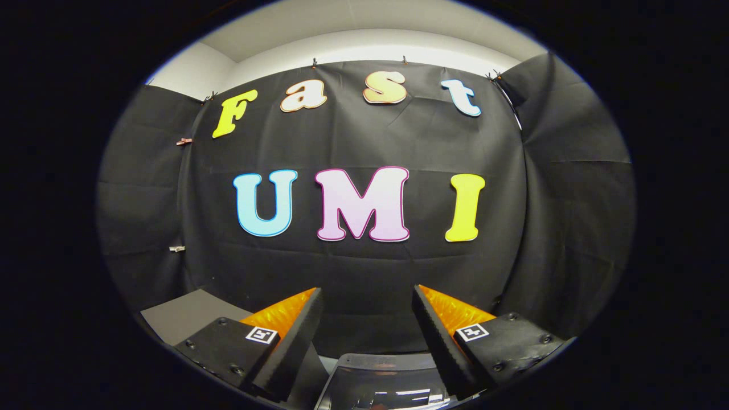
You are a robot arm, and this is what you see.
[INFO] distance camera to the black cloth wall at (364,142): 690 millimeters
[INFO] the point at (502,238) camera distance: 689 millimeters
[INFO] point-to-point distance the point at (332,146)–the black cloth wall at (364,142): 130 millimeters
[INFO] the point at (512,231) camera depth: 686 millimeters
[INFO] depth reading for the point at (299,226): 714 millimeters
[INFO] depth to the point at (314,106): 684 millimeters
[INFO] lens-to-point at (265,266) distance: 721 millimeters
